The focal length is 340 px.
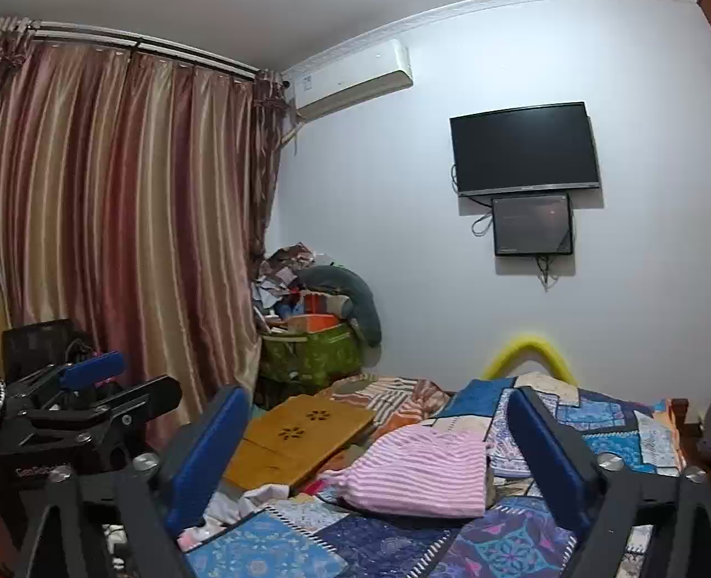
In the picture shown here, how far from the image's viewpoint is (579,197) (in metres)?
1.35

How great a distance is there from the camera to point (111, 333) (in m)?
1.36

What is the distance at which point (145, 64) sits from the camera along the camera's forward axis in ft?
4.79

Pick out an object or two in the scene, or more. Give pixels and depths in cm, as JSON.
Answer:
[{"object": "wooden lap table", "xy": [296, 443], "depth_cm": 90.1}]

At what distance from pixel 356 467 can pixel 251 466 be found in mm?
365

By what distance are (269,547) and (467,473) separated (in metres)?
0.37

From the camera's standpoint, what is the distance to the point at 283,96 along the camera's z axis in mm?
2301

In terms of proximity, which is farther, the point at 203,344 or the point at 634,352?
the point at 203,344

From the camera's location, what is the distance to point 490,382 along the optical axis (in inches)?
38.95

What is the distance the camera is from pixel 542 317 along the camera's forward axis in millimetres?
1528

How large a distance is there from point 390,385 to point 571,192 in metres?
1.24

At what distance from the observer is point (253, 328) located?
198.8 cm

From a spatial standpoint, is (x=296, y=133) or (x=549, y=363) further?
(x=296, y=133)

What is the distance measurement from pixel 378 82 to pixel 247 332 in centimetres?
168.9

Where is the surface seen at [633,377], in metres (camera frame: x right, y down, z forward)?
(1.378, 0.432, 1.254)

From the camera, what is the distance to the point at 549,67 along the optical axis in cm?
130.8

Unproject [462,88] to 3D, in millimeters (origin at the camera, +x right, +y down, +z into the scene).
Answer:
(577, -1123, 1608)

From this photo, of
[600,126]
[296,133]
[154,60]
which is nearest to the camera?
[600,126]
